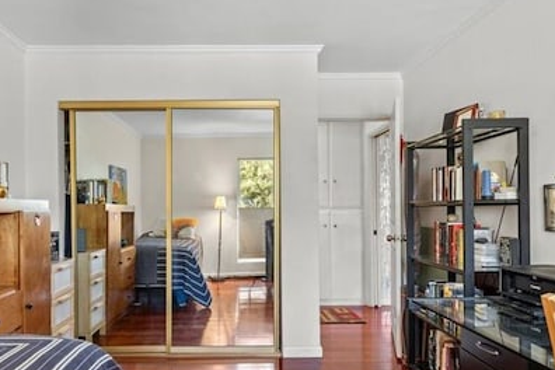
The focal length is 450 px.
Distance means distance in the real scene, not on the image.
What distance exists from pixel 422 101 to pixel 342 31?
3.59 ft

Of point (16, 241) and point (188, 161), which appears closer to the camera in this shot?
point (16, 241)

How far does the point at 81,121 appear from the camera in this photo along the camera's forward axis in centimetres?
382

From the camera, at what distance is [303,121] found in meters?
3.83

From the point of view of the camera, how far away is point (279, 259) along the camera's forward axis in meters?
3.75

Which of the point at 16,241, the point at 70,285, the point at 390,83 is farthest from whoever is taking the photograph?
the point at 390,83

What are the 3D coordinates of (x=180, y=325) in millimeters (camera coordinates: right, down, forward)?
(-858, 1237, 3832)

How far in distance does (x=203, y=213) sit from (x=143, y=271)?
0.73 meters

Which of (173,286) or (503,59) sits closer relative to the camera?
(503,59)

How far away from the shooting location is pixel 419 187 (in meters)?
4.10

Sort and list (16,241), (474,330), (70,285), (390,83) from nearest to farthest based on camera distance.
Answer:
(474,330)
(16,241)
(70,285)
(390,83)

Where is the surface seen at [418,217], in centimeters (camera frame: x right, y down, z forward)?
(122, 29, 395)

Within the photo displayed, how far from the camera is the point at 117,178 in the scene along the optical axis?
3.87 m

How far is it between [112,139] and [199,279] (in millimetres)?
1451

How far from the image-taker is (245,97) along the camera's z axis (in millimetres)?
3819

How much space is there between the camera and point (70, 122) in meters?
3.78

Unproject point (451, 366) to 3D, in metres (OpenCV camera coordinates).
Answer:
(1.16, 1.22, 2.99)

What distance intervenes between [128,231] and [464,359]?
2825 mm

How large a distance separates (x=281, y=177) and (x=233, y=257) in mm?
887

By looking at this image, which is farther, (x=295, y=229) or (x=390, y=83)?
(x=390, y=83)

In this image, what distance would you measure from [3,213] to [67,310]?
112cm

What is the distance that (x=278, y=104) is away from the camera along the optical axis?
382 cm

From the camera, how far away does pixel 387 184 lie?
5.46 metres
